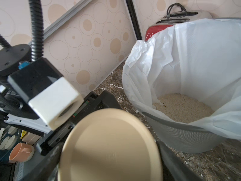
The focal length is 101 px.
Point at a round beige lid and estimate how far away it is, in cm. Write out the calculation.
Position in the image: (110, 149)
Endpoints: (64, 144), (156, 144)
Size in the image = 156 - 64 = 92 px
Actual size: about 8.3 cm
Depth = focal length * actual size / size in the image = 101 * 8.3 / 92 = 9.1 cm
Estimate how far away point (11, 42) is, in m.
0.478
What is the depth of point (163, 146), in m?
0.083
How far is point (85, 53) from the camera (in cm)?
68.5
